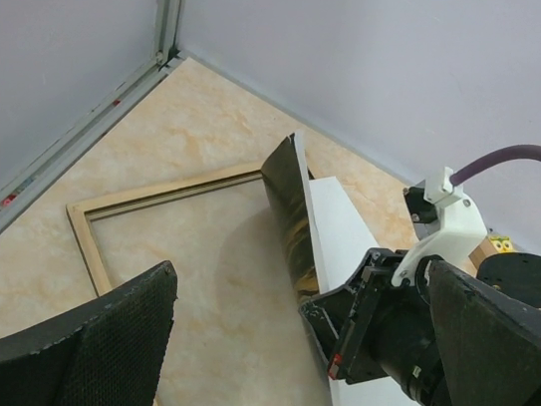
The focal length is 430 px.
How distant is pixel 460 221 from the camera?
27.5cm

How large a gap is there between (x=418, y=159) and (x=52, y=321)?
683 mm

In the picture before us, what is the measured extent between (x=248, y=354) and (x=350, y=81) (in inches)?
16.72

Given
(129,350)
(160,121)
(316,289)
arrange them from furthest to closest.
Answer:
(160,121) → (316,289) → (129,350)

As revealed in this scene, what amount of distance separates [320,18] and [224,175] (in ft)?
0.856

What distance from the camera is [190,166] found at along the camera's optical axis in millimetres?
600

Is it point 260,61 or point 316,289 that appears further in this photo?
point 260,61

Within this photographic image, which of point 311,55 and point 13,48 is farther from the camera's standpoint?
point 311,55

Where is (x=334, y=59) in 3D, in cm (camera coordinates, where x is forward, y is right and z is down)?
(64.6, 9.7, -21.5)

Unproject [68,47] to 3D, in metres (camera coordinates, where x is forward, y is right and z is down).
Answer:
(0.532, -0.238, -0.184)

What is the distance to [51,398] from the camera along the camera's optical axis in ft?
0.251

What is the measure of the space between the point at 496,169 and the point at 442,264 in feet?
1.992

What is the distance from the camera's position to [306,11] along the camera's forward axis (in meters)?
0.616

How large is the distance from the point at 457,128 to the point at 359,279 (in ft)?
1.391

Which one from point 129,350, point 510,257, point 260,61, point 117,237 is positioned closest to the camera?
point 129,350

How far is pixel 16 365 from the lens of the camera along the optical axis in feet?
0.223

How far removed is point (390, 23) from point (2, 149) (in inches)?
19.98

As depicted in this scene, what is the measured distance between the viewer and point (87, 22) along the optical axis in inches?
21.24

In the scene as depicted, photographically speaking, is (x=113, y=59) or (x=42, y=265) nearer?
(x=42, y=265)

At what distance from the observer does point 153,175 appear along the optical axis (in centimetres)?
57.4

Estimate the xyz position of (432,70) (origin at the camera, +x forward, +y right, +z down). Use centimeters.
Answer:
(59.7, 23.0, -18.7)

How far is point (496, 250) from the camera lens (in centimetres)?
65.3

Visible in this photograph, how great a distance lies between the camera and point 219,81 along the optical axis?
2.330 feet
